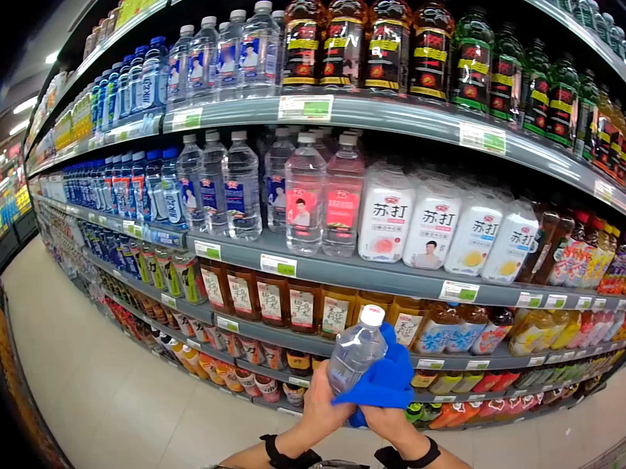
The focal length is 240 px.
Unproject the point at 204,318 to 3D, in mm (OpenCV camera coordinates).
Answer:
(-370, 275, 716)

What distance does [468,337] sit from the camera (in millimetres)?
501

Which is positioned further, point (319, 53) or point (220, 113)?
point (220, 113)

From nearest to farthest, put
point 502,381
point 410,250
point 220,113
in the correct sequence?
1. point 220,113
2. point 410,250
3. point 502,381

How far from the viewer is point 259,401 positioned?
38.98 inches

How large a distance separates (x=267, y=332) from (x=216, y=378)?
0.648m

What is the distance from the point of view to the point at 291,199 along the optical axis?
16.95 inches

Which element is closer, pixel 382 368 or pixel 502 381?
pixel 382 368

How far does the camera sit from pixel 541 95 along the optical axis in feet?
0.697

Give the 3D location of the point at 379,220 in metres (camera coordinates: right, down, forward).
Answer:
(0.118, -0.025, 0.415)

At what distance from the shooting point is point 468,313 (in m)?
0.485

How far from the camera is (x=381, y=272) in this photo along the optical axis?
0.444 m

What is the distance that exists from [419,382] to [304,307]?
0.488 m

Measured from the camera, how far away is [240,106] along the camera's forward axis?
13.51 inches

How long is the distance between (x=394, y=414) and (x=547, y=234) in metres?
0.449

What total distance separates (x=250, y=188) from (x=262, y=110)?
177 mm

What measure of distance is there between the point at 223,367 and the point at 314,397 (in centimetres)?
83.4

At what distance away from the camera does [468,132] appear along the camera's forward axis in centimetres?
26.8

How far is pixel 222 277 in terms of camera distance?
613mm

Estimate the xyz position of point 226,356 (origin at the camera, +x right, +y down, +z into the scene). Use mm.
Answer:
(-379, 504, 873)

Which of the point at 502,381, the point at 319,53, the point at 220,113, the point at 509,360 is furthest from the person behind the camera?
the point at 502,381

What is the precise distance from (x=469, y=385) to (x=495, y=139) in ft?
2.772

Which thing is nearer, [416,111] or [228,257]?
[416,111]
